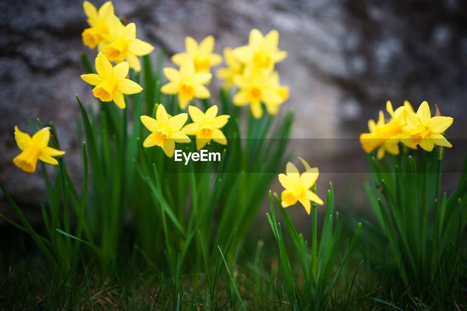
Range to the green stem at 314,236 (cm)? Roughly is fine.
43 cm.
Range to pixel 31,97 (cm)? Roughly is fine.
63 cm.
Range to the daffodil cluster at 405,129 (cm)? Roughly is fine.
46 cm.
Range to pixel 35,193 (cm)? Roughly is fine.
64 cm.
